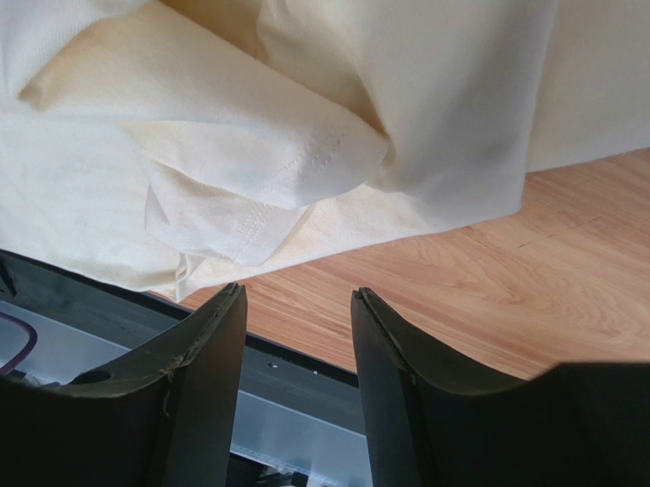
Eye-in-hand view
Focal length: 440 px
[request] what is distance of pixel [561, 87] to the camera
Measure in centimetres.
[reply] ~12.8 cm.
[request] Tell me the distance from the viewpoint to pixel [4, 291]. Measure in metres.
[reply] ~0.383 m.
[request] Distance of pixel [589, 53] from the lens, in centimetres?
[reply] ~12.1 cm.
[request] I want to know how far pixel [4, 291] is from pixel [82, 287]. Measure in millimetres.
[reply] ~102 mm.
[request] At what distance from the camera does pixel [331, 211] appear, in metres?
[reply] ~0.192 m.
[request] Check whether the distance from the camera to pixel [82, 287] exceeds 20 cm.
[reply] Yes.
